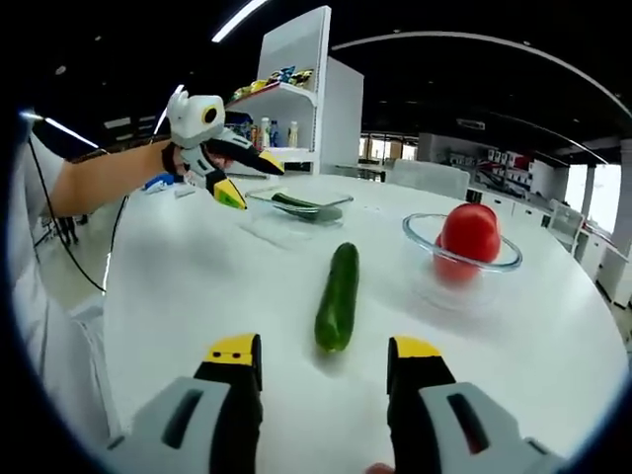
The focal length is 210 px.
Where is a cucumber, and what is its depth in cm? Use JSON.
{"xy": [337, 310], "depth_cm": 15.3}
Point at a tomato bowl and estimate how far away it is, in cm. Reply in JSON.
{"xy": [457, 281], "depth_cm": 23.4}
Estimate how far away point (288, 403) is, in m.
0.101
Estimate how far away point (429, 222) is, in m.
0.286
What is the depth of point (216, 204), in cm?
53.9
